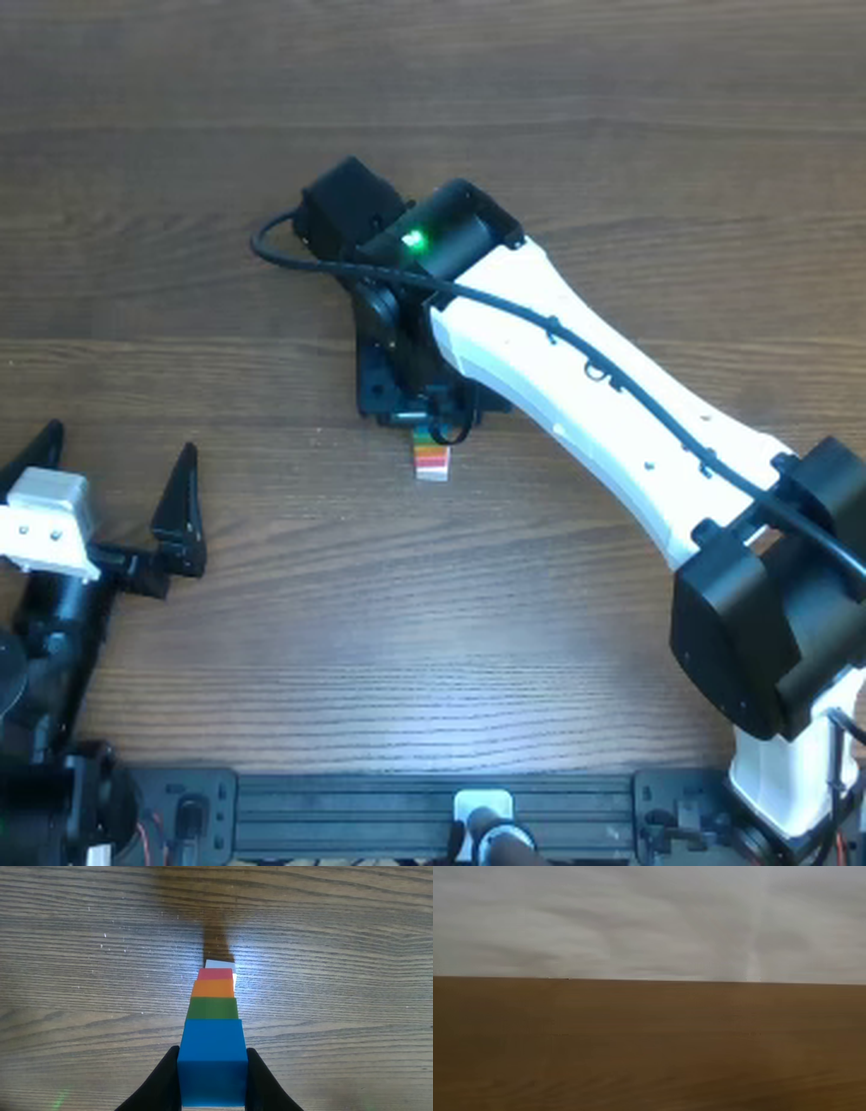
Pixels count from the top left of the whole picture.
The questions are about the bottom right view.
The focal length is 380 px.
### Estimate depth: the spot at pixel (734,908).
About 619 mm.

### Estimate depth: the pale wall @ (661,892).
About 597 mm.

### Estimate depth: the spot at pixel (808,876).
About 606 mm.

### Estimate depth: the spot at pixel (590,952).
About 626 mm.

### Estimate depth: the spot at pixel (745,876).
About 598 mm.

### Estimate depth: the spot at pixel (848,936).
About 658 mm.

